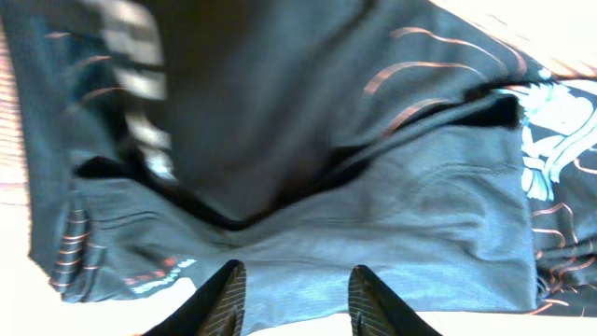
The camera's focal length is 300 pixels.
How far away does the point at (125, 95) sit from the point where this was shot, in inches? The point at (125, 95) sits about 4.0 inches away.
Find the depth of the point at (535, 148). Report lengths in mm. Roughly 134 millimetres.
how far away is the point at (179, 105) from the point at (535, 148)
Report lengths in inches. roughly 5.9 inches
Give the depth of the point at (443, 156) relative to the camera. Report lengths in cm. 12.1 centimetres from the camera.
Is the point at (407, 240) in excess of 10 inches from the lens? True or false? False
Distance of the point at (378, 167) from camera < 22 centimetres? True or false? True
